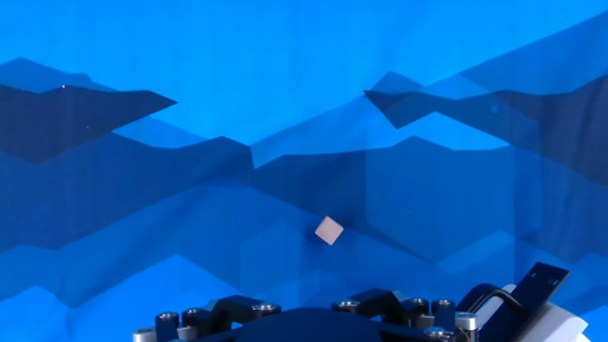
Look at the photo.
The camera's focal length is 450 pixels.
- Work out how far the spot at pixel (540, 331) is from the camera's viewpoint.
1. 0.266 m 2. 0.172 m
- 1. 0.266 m
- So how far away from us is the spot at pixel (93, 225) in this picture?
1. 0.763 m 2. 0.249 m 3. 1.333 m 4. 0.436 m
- 4. 0.436 m
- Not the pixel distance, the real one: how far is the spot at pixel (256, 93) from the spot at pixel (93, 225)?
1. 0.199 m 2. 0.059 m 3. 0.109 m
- 1. 0.199 m
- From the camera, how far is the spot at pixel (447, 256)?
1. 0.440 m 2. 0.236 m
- 1. 0.440 m
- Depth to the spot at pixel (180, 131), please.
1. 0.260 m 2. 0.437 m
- 2. 0.437 m
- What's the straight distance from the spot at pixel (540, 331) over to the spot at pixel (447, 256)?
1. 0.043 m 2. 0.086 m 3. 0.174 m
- 3. 0.174 m
